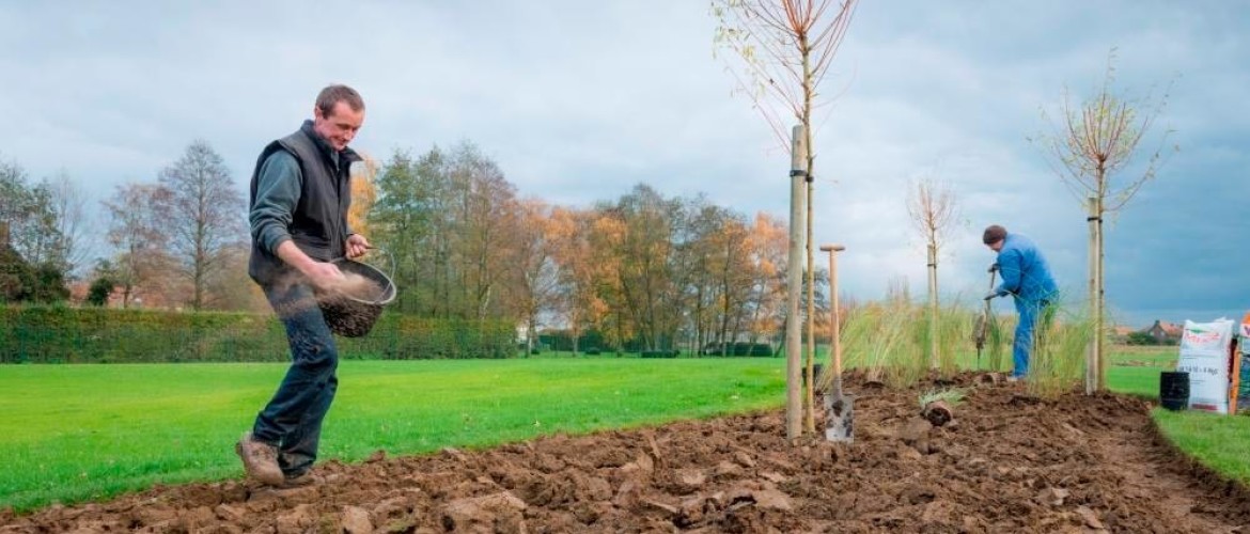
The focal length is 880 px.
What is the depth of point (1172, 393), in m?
8.695
